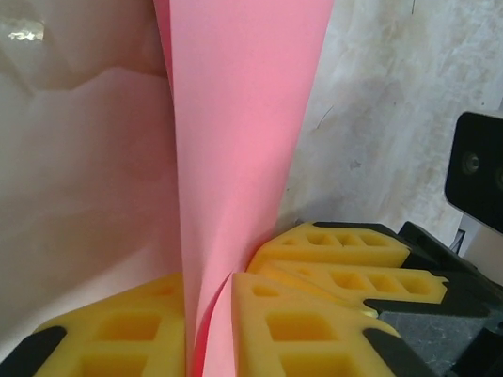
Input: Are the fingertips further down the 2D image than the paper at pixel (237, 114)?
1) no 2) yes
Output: 2)
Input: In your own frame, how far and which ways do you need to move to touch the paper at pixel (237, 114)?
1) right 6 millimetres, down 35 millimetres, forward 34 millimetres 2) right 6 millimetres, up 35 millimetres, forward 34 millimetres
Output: 2)
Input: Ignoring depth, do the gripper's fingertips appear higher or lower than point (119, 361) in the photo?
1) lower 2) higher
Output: 2)
